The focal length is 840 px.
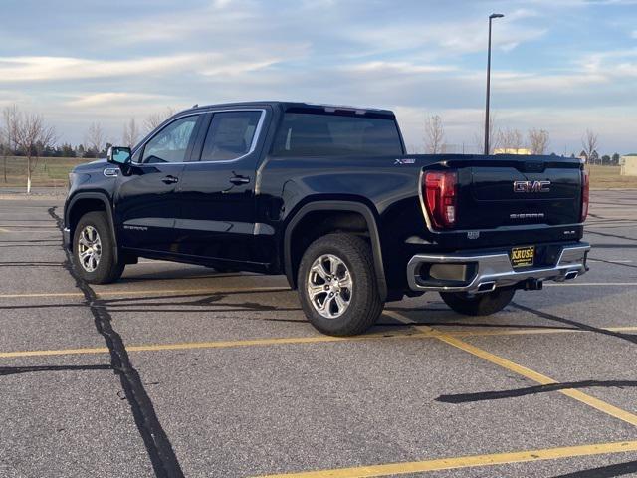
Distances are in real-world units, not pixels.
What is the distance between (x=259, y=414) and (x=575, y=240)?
357 centimetres

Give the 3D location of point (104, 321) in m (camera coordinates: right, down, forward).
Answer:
(-1.87, 0.72, 7.30)

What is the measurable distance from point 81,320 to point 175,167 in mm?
1837

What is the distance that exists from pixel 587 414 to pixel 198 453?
89.4 inches

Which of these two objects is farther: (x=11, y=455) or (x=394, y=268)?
(x=394, y=268)

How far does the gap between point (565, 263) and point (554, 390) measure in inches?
71.0

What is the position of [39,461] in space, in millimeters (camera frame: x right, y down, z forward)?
(-1347, 1074, 4031)

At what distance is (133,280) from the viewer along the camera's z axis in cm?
984

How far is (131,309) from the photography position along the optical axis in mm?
7910

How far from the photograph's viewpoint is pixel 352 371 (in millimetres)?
5719

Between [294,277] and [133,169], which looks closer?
[294,277]

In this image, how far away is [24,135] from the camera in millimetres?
36969

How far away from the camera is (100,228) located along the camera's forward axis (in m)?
9.20

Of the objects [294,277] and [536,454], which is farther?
[294,277]

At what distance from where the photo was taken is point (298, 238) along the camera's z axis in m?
7.18

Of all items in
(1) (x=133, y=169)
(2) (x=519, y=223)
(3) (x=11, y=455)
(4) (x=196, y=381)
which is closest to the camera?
(3) (x=11, y=455)

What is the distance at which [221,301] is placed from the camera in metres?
8.46

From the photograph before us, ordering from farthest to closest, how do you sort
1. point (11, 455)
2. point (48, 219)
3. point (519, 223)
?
point (48, 219)
point (519, 223)
point (11, 455)

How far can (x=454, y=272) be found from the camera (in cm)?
604

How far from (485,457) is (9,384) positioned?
9.84ft

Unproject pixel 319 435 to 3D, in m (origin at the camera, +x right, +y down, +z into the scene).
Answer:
(0.01, 1.04, 4.44)

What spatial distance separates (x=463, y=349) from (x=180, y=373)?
7.37ft

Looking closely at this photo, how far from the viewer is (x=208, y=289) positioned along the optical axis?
9.23 metres
